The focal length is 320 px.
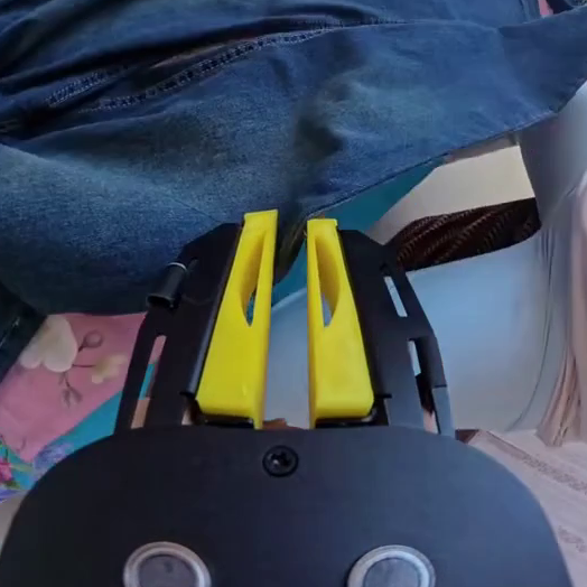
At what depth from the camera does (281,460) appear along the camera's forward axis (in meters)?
0.059

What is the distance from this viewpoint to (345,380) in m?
0.074

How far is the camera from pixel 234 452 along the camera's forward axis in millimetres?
57

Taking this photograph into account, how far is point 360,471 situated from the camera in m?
0.054

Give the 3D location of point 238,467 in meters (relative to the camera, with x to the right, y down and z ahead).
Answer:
(-0.010, 0.032, 0.055)

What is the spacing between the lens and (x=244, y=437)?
0.192 ft

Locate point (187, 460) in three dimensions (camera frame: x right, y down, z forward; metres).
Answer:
(-0.019, 0.032, 0.055)

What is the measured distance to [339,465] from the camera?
2.17 inches

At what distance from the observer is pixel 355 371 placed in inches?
2.97

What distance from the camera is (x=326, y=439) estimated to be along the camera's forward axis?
5.9 centimetres

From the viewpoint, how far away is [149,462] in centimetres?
5.3
